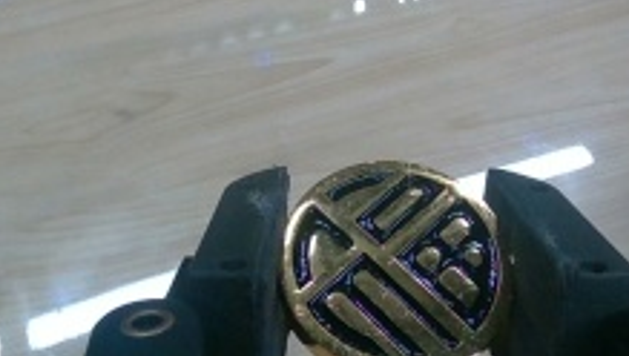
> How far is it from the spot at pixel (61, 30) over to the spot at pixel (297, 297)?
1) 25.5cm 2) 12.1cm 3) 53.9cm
1
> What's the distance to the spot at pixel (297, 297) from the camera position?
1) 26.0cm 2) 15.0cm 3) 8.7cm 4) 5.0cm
3
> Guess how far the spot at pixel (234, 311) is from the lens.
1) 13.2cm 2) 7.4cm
2
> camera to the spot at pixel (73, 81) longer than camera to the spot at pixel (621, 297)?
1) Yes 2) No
1
